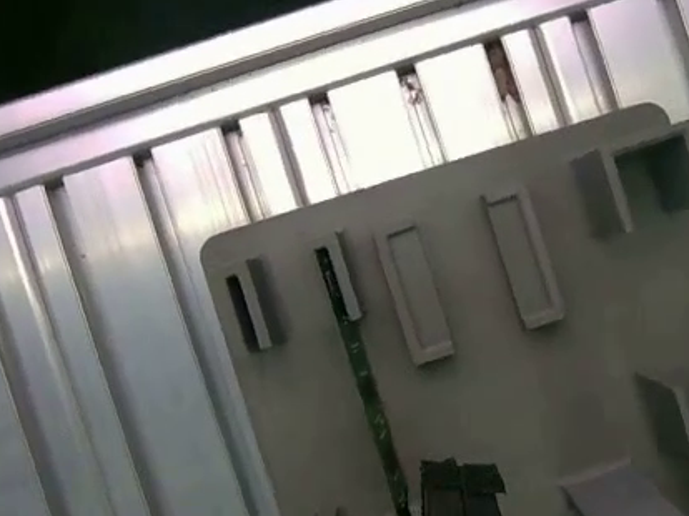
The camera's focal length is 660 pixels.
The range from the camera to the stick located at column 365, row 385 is 0.27m.
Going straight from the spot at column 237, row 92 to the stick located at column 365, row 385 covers 0.14m.
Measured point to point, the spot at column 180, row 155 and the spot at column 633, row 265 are 0.20m apart.
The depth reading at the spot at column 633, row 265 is 0.27m.
